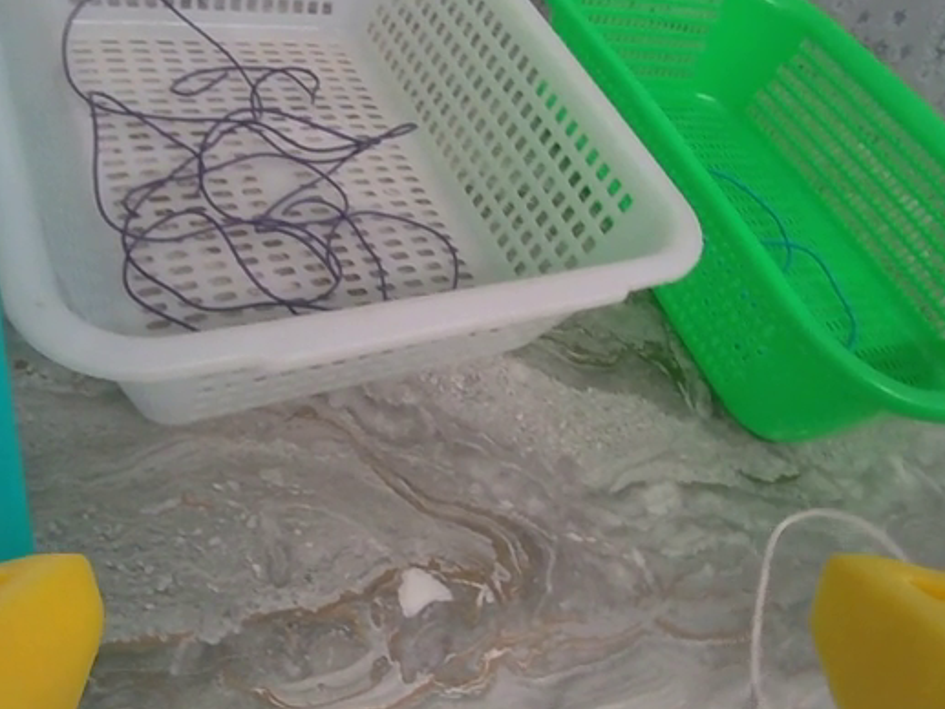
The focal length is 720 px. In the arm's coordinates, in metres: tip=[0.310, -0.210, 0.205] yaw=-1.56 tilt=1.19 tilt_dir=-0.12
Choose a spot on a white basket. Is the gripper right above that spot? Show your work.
White basket: pixel (582, 179)
Spot straight below the gripper: below the image
Gap right in the image ≈ 0.098 m
Gap up in the image ≈ 0.250 m
Image right, in the arm's axes = (cos(yaw), sin(yaw)) = (cos(-1.56), sin(-1.56)) = (0.011, -1.000)
Image up, in the arm's axes = (-sin(yaw), cos(yaw)) = (1.000, 0.011)
Move = gap right · image right + gap up · image up = 0.098 · (0.011, -1.000) + 0.250 · (1.000, 0.011) = (0.251, -0.095) m
New position = tip + move = (0.310, -0.210) + (0.251, -0.095) = (0.561, -0.305) m
Distance to move = √(0.251² + (-0.095)²) = 0.268 m
Lined up (within 0.02 m)? 0.268 ≥ 0.02, so no
